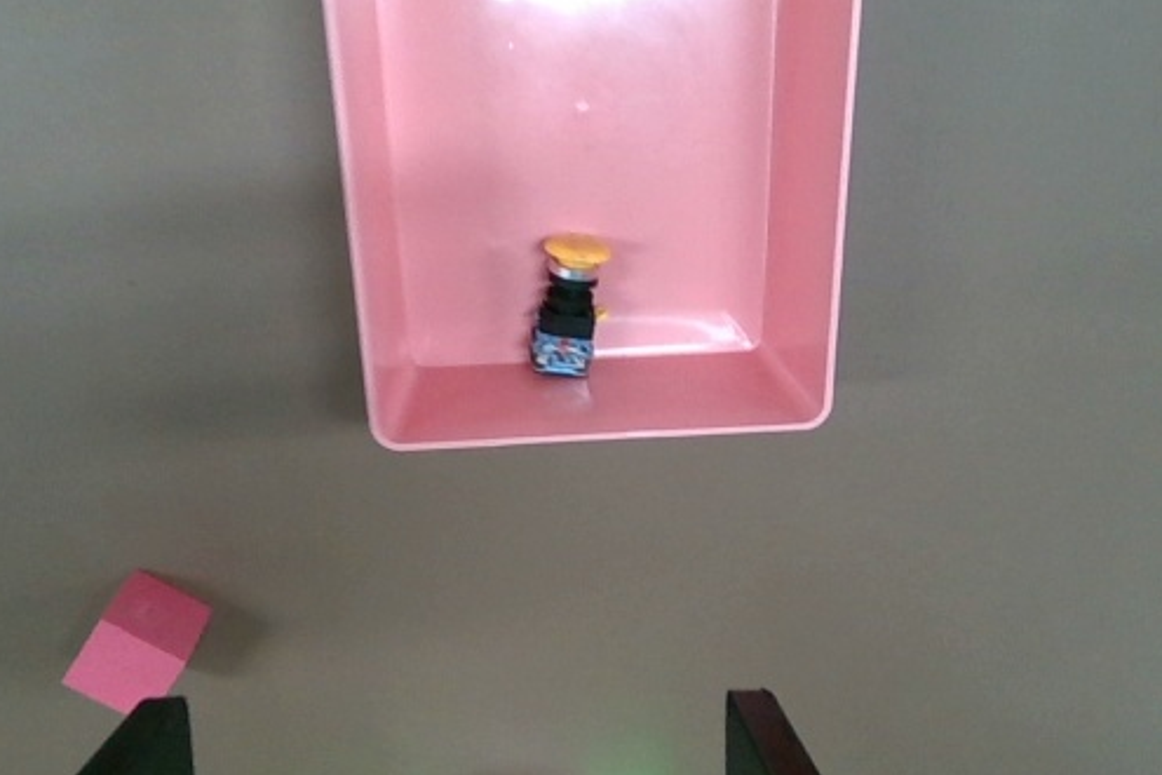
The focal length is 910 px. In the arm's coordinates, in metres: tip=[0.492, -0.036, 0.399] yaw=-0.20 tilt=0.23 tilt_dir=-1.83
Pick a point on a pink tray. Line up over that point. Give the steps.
Pink tray: pixel (595, 8)
Spot straight below the gripper: (502, 247)
Error right in the image ≈ 0.052 m
Error up in the image ≈ 0.133 m
Image right, in the arm's axes = (cos(yaw), sin(yaw)) = (cos(-0.20), sin(-0.20)) = (0.980, -0.199)
Image up, in the arm's axes = (-sin(yaw), cos(yaw)) = (0.199, 0.980)
Move = error right · image right + error up · image up = 0.052 · (0.980, -0.199) + 0.133 · (0.199, 0.980) = (0.077, 0.120) m
New position = tip + move = (0.492, -0.036) + (0.077, 0.120) = (0.569, 0.084) m
Distance to move = √(0.077² + 0.120²) = 0.143 m
Lined up already (within 0.02 m)? 0.143 ≥ 0.02, so no
